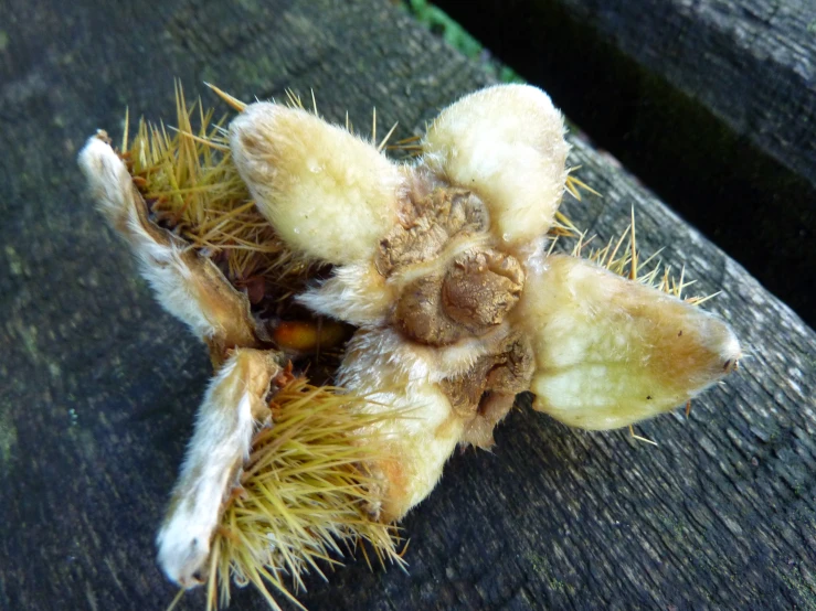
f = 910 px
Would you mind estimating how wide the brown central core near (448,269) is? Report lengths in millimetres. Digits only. 15
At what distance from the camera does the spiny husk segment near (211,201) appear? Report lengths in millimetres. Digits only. 102
